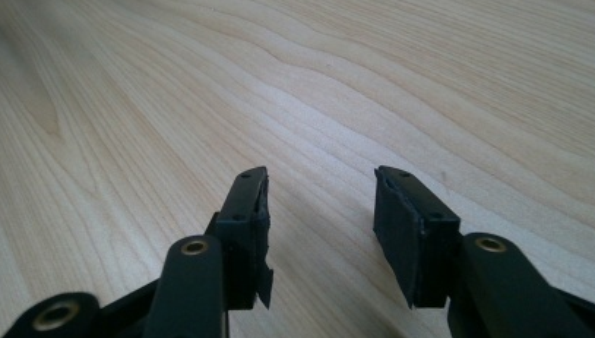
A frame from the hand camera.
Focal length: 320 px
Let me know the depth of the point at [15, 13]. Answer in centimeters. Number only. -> 23.3
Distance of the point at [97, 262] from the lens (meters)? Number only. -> 0.121
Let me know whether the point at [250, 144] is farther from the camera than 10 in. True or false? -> False.
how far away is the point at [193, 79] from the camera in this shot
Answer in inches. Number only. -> 6.5
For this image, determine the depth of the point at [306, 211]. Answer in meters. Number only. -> 0.120
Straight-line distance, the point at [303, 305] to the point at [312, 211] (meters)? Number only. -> 0.033
